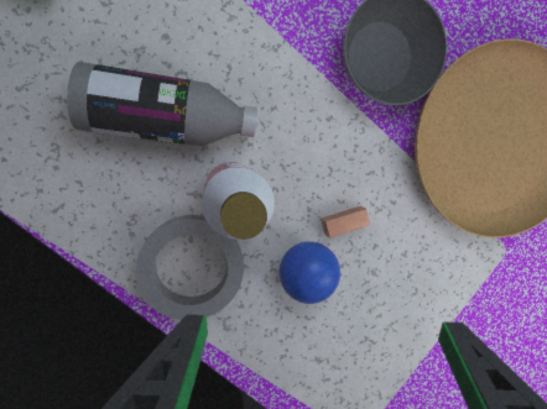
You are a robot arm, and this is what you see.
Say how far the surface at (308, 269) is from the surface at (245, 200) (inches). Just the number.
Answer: 6
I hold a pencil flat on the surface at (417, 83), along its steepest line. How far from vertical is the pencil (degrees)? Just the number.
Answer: 26
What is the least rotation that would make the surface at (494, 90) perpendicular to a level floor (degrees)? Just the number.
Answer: 90
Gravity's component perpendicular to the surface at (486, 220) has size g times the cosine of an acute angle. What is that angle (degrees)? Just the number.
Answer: 30
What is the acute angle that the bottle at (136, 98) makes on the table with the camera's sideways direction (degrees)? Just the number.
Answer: 7
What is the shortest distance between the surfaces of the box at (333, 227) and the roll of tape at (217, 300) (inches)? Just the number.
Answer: 4
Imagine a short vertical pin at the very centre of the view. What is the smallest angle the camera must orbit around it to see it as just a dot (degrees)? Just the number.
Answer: 13
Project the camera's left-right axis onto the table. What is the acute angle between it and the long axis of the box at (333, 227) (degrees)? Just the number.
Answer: 16
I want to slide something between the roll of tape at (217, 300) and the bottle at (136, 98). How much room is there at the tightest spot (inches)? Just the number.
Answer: 3
